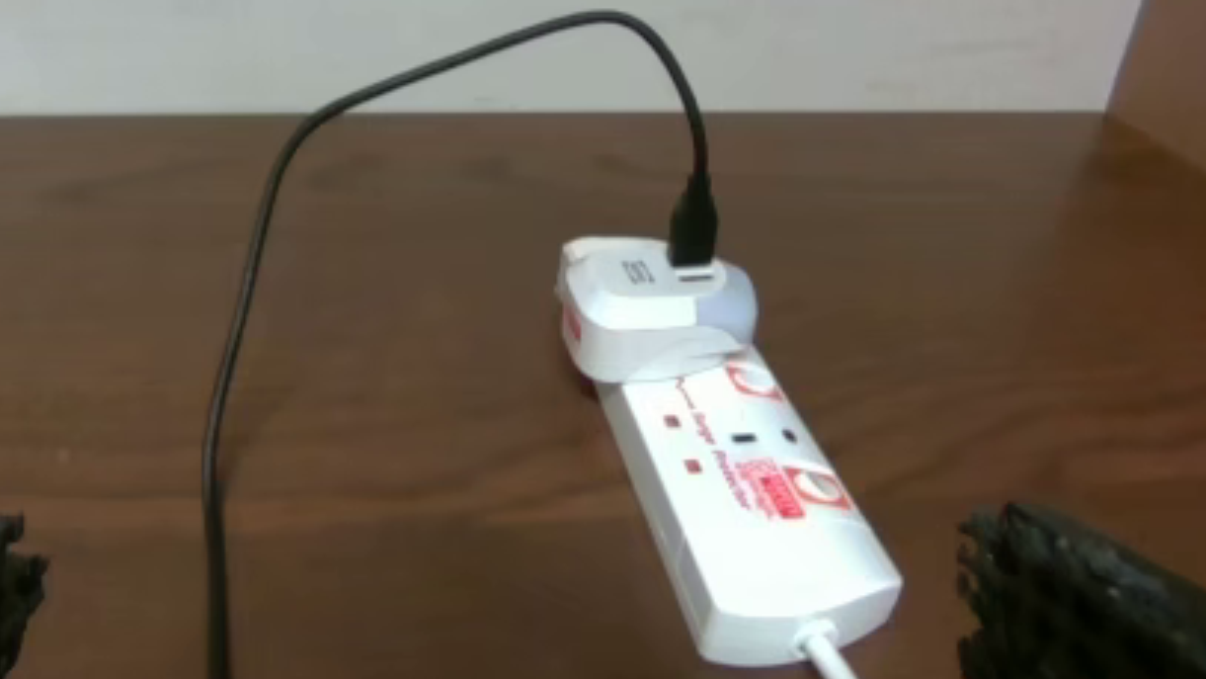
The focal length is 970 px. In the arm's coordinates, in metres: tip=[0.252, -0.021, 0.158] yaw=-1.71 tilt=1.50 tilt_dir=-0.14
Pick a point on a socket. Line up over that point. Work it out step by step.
Socket: pixel (742, 461)
Going straight down, the gripper lands: below the picture
Gap right in the picture ≈ 0.090 m
Gap up in the picture ≈ 0.180 m
Picture right, in the arm's axes = (cos(yaw), sin(yaw)) = (cos(-1.71), sin(-1.71)) = (-0.139, -0.990)
Picture up, in the arm's axes = (-sin(yaw), cos(yaw)) = (0.990, -0.139)
Move = gap right · picture right + gap up · picture up = 0.090 · (-0.139, -0.990) + 0.180 · (0.990, -0.139) = (0.166, -0.114) m
Goal = tip + move = (0.252, -0.021) + (0.166, -0.114) = (0.418, -0.135) m
Length of the move = √(0.166² + (-0.114)²) = 0.201 m
Lined up before moving (within 0.02 m)? 0.201 ≥ 0.02, so no
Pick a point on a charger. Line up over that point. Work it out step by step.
Charger: pixel (653, 309)
Going straight down, the gripper lands: below the picture
Gap right in the picture ≈ 0.064 m
Gap up in the picture ≈ 0.227 m
Picture right, in the arm's axes = (cos(yaw), sin(yaw)) = (cos(-1.71), sin(-1.71)) = (-0.139, -0.990)
Picture up, in the arm's axes = (-sin(yaw), cos(yaw)) = (0.990, -0.139)
Move = gap right · picture right + gap up · picture up = 0.064 · (-0.139, -0.990) + 0.227 · (0.990, -0.139) = (0.216, -0.095) m
Goal = tip + move = (0.252, -0.021) + (0.216, -0.095) = (0.468, -0.116) m
Length of the move = √(0.216² + (-0.095)²) = 0.236 m
Lined up before moving (within 0.02 m)? 0.236 ≥ 0.02, so no
